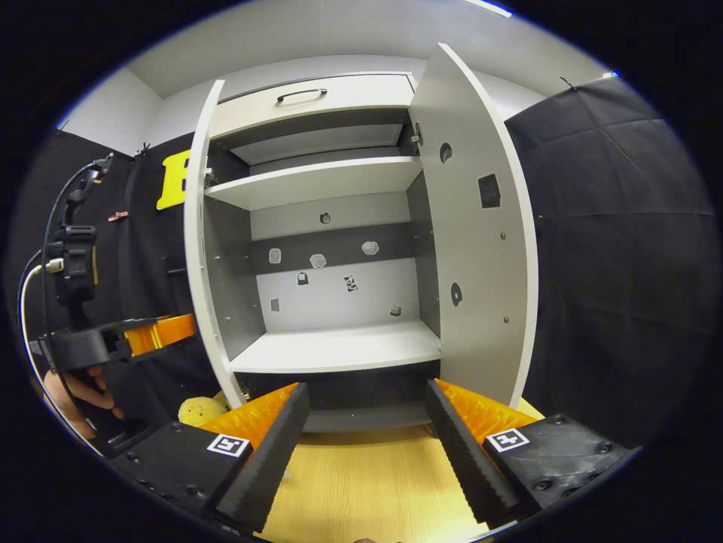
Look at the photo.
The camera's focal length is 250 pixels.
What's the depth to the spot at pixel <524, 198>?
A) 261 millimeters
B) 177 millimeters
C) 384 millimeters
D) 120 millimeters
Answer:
B
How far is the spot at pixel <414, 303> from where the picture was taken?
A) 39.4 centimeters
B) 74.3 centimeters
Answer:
B
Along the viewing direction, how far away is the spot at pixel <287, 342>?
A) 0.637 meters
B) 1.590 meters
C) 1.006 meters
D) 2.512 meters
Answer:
A
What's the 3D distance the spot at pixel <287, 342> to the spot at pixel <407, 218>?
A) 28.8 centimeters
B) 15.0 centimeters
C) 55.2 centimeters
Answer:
C
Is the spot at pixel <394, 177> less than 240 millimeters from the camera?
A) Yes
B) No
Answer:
B
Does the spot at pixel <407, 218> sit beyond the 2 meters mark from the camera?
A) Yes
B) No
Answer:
B
